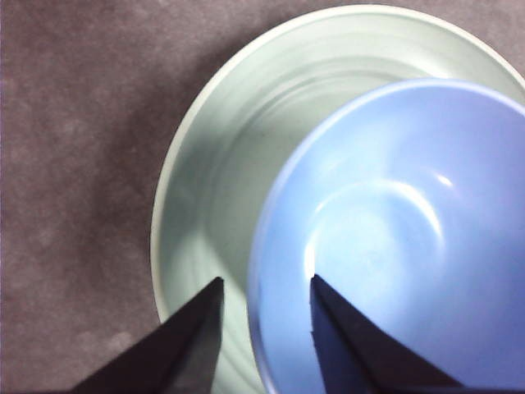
From the lens, the plate seen at 329,55 is about 165 mm away.
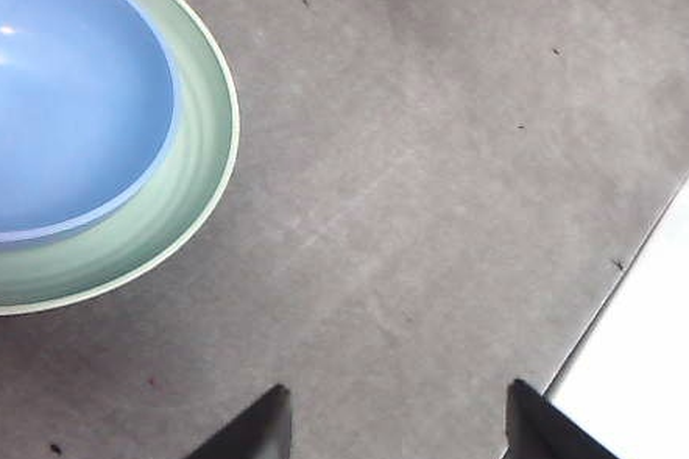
From the lens, the blue bowl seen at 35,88 is about 327 mm away.
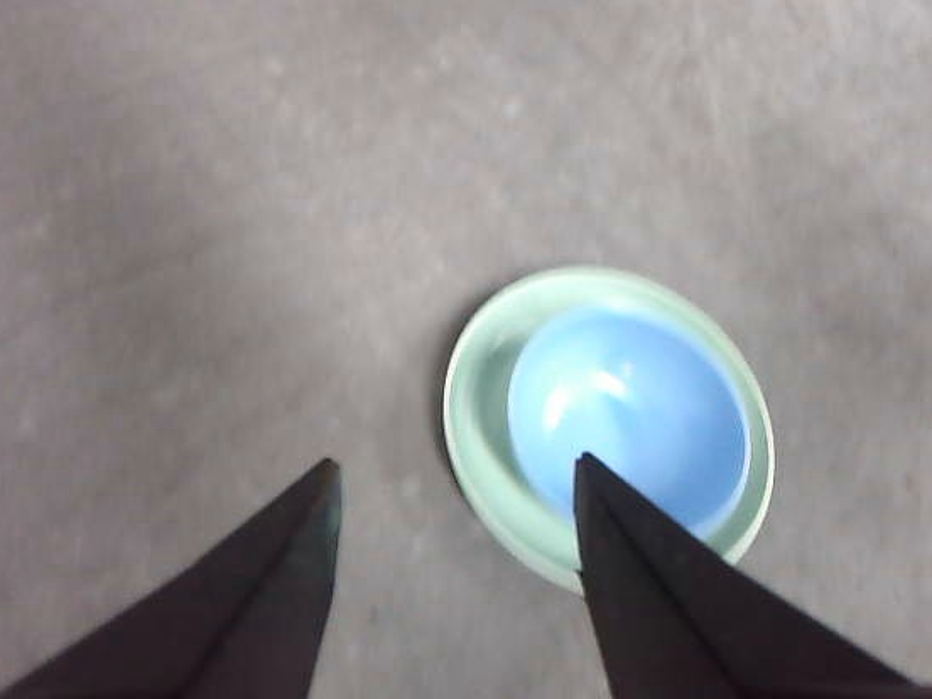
From the lens, the green plate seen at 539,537 is about 424 mm away.
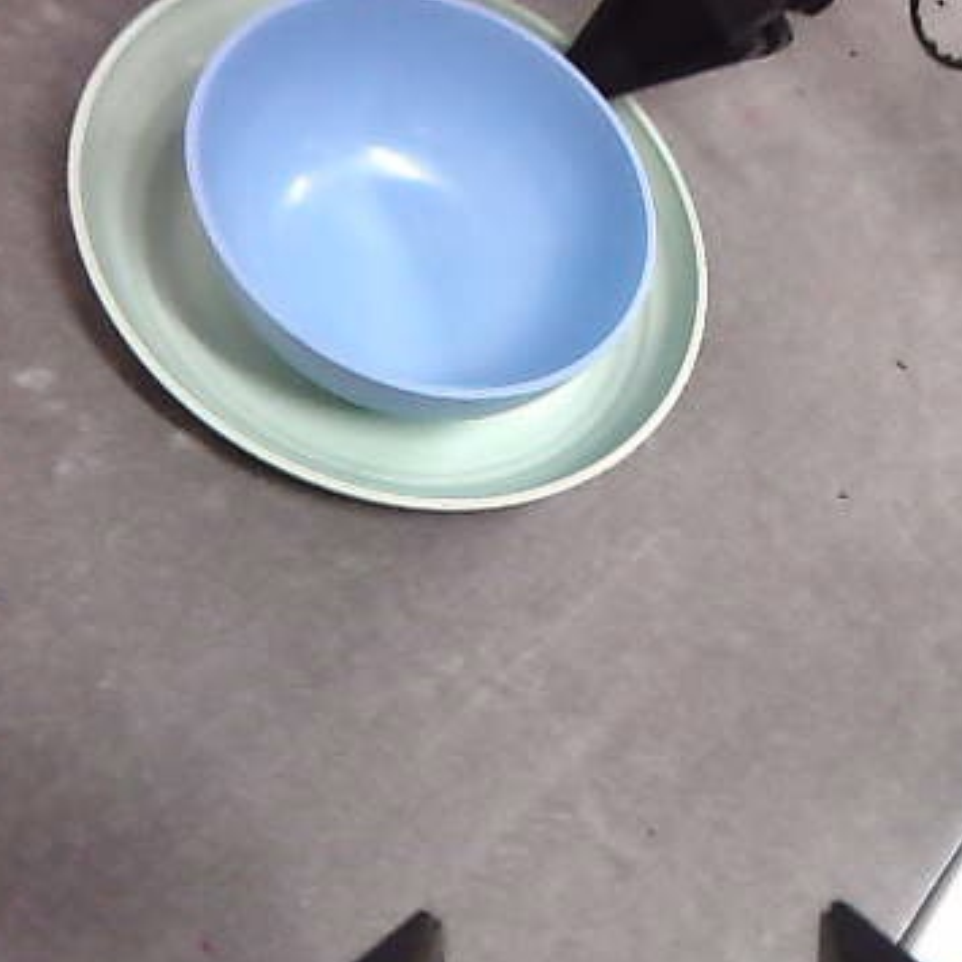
From the lens, the green plate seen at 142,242 is about 371 mm away.
